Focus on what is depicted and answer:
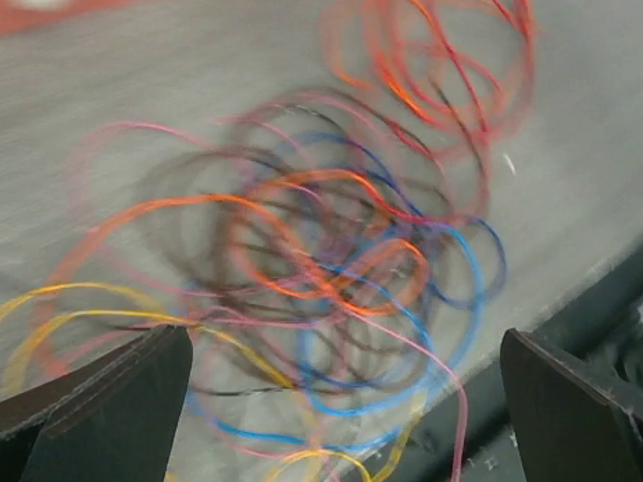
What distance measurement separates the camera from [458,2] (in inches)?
13.97

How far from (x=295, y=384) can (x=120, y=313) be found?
9.3cm

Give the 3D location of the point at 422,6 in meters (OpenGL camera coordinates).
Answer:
(0.064, 0.146, -0.344)

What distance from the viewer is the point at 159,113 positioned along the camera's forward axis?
0.282m

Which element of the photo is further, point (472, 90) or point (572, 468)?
point (472, 90)

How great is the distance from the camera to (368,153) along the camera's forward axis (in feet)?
1.034

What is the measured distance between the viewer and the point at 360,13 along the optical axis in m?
0.329

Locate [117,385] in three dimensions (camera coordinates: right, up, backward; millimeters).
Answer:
(-38, -27, -102)

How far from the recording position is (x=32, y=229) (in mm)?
255

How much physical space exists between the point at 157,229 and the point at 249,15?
0.128 m

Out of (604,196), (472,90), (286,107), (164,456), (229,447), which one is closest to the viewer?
(164,456)

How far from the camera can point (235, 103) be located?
0.969 feet

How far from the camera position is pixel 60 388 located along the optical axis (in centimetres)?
9.7

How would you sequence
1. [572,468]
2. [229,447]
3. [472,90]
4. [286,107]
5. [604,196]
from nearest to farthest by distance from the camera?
[572,468] → [229,447] → [286,107] → [472,90] → [604,196]

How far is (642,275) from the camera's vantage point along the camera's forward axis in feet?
1.302

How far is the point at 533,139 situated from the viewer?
0.359 m

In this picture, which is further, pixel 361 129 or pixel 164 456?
pixel 361 129

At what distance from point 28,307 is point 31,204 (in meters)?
0.047

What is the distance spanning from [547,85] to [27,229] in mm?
327

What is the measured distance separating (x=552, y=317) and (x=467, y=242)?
0.095m

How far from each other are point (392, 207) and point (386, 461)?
5.64 inches

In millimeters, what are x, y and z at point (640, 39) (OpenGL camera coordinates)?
(244, 154, -408)
